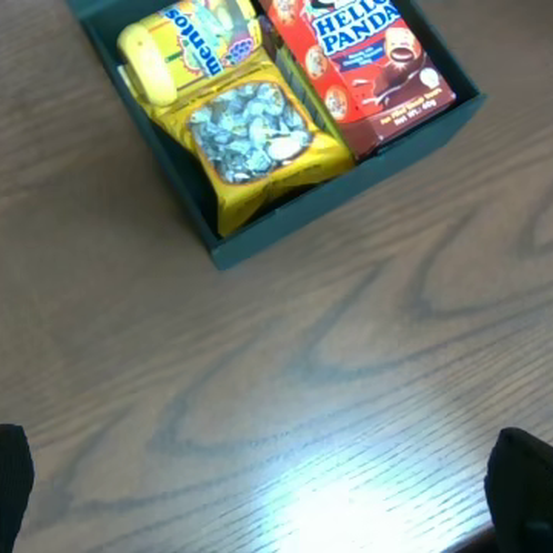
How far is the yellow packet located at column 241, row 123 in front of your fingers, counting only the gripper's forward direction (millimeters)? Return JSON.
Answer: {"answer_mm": 293}
